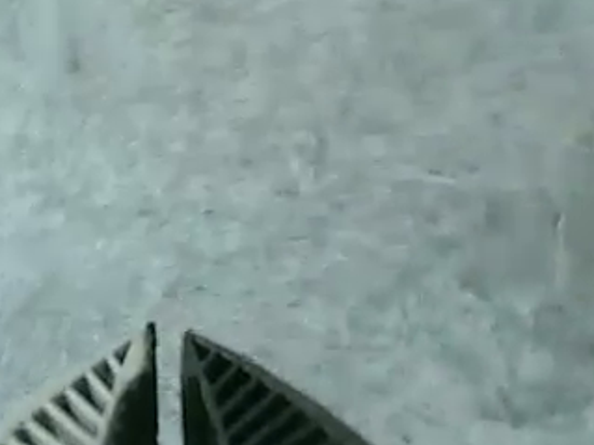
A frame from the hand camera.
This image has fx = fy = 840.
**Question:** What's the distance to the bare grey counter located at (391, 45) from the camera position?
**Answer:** Approximately 271 mm.

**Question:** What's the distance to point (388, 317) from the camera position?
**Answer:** Approximately 256 mm.

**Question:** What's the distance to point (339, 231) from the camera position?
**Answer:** Approximately 263 mm.

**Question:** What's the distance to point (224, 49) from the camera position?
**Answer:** Approximately 281 mm.

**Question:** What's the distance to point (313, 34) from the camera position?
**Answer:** Approximately 276 mm.

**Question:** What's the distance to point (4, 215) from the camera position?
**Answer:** Approximately 285 mm.

